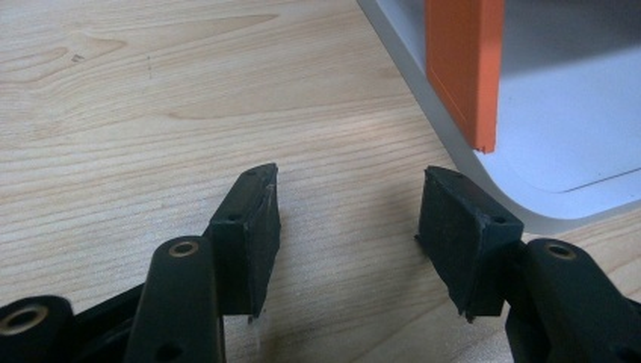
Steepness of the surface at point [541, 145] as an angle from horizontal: 1 deg
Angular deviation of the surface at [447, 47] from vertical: 1 deg
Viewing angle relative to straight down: 29 deg
